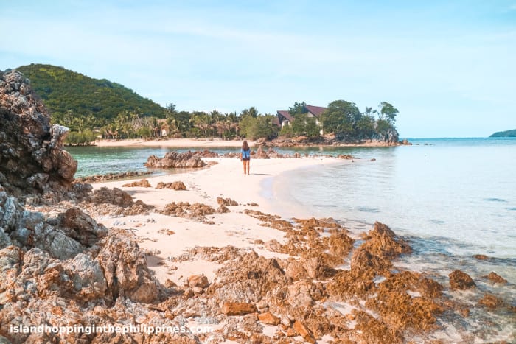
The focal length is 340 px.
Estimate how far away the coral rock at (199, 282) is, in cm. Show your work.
Endpoints: (186, 282), (209, 282)
Real size ≈ 34.1 cm
Apparent size = 209 - 186 = 23 px
Distance = focal length · real size / apparent size = 340 · 34.1 / 23 = 504.1 cm
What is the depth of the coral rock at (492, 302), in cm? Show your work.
Endpoints: (480, 298), (501, 306)
Real size ≈ 34.0 cm
Apparent size = √((501 - 480)² + (306 - 298)²) = 22 px
Distance = focal length · real size / apparent size = 340 · 34.0 / 22 = 525.5 cm
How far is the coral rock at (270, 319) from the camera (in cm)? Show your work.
Endpoints: (258, 315), (280, 322)
Real size ≈ 28.8 cm
Apparent size = √((280 - 258)² + (322 - 315)²) = 23 px
Distance = focal length · real size / apparent size = 340 · 28.8 / 23 = 425.7 cm
